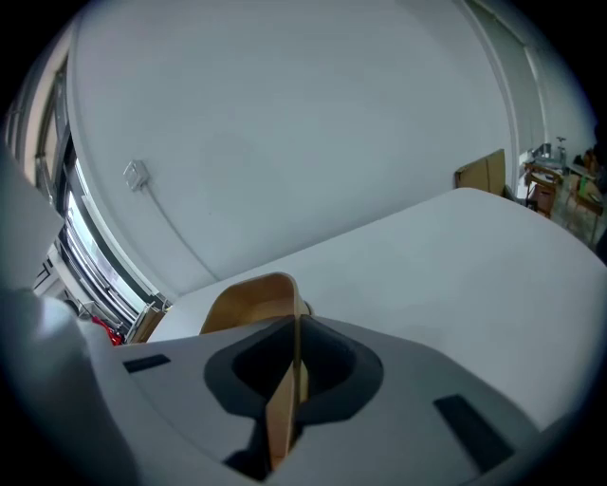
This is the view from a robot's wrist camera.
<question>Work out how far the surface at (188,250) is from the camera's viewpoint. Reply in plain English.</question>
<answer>45.6cm or so.</answer>
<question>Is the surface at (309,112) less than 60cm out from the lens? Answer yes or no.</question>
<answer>Yes.</answer>
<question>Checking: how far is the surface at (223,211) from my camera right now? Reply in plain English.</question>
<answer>It's about 40.3cm away.</answer>
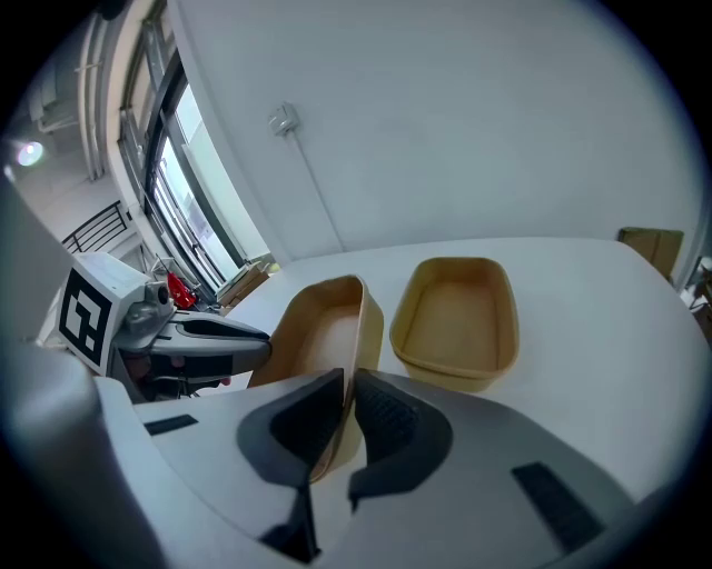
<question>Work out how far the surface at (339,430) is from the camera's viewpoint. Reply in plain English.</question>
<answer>9.4cm or so.</answer>
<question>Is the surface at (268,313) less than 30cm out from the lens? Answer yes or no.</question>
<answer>No.</answer>
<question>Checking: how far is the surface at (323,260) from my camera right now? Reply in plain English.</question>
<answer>It's about 61.9cm away.</answer>
